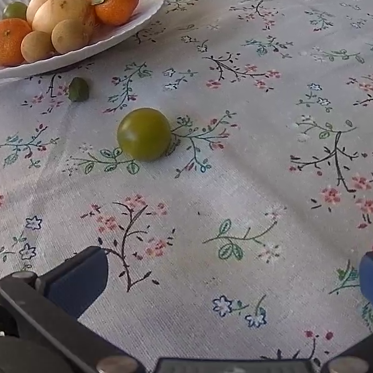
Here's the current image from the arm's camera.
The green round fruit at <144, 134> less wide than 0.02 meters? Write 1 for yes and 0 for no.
0
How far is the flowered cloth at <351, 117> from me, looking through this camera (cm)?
24.4
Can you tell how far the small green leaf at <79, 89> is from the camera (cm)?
26.1
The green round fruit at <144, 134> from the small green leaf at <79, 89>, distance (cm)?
9.1
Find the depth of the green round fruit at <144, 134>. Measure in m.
0.206
